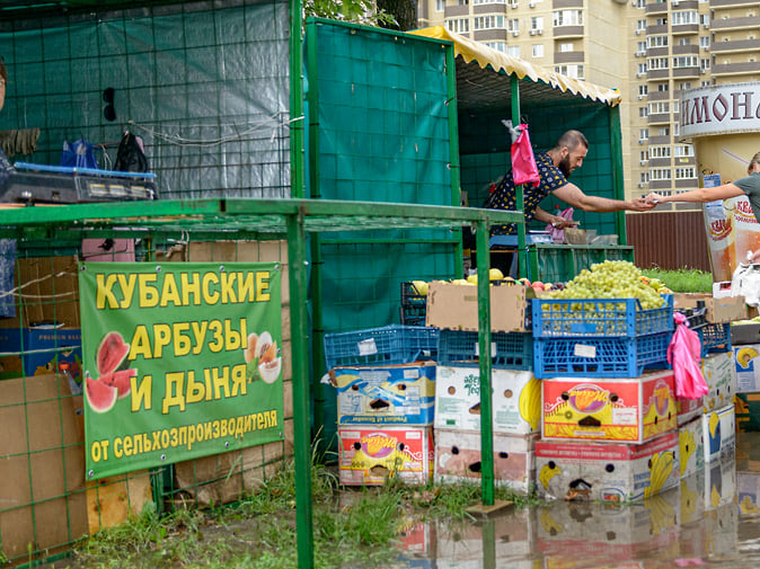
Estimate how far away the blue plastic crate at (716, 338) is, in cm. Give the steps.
Edges: (696, 329), (730, 323)
Real span ≈ 24.6 cm
Span in pixels = √((730 - 696)² + (329 - 323)²) = 35 px
Focal length ≈ 1060 px
Distance from the camera = focal length × real span / span in pixels = 1060 × 24.6 / 35 = 745.0 cm
